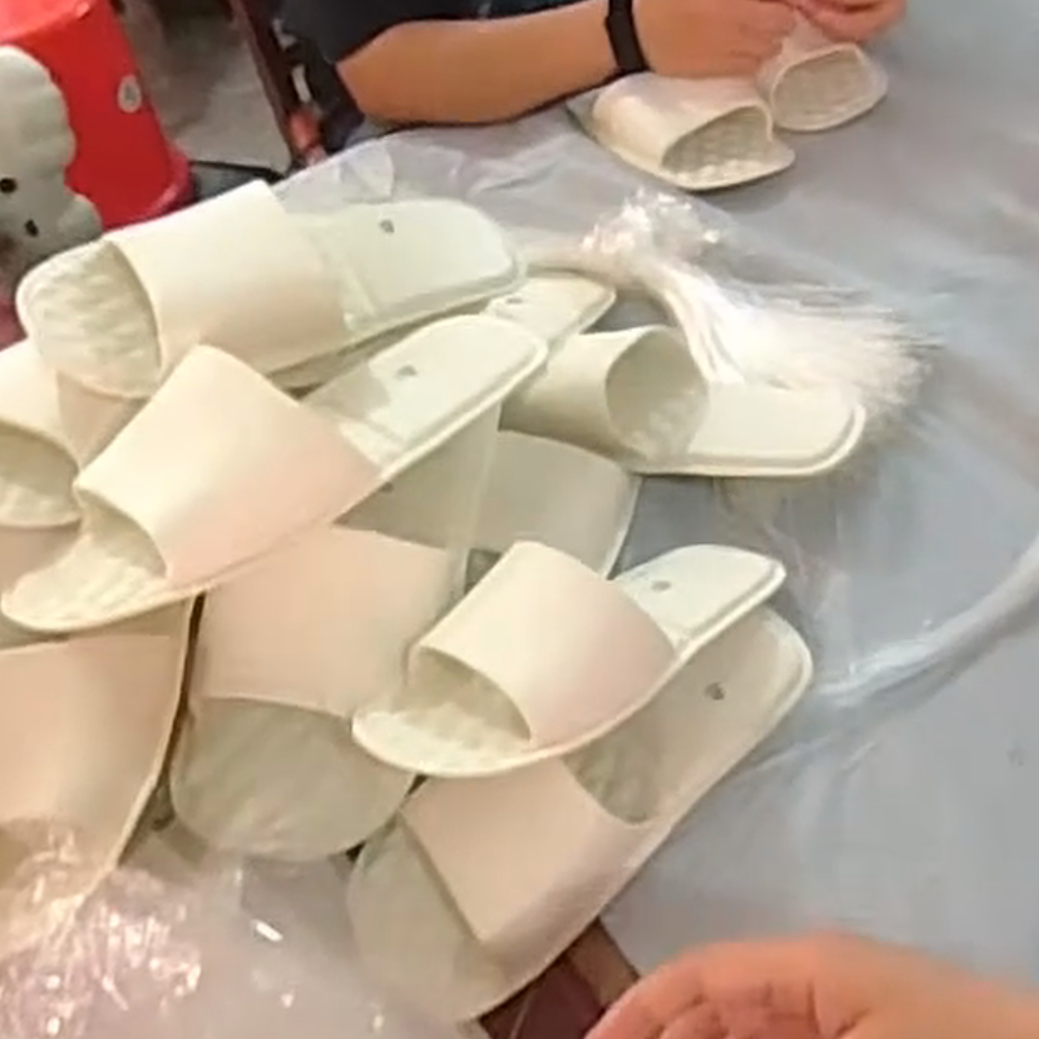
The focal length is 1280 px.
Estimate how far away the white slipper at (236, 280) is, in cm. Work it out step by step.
Edge pixels: (41, 355), (477, 211)
Actual span parallel to the image plane ≈ 24.3 cm
Span in pixels = √((477 − 41)² + (355 − 211)²) = 459 px
Distance from the camera = focal length × actual span ÷ span in pixels = 1280 × 24.3 ÷ 459 = 67.8 cm
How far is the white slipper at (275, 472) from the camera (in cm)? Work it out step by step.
Edge pixels: (4, 614), (524, 326)
Actual span parallel to the image plane ≈ 27.2 cm
Span in pixels = √((524 − 4)² + (614 − 326)²) = 594 px
Distance from the camera = focal length × actual span ÷ span in pixels = 1280 × 27.2 ÷ 594 = 58.6 cm
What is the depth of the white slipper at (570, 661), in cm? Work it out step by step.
Edge pixels: (354, 734), (784, 573)
Actual span parallel to the image plane ≈ 20.6 cm
Span in pixels = √((784 − 354)² + (734 − 573)²) = 459 px
Distance from the camera = focal length × actual span ÷ span in pixels = 1280 × 20.6 ÷ 459 = 57.4 cm
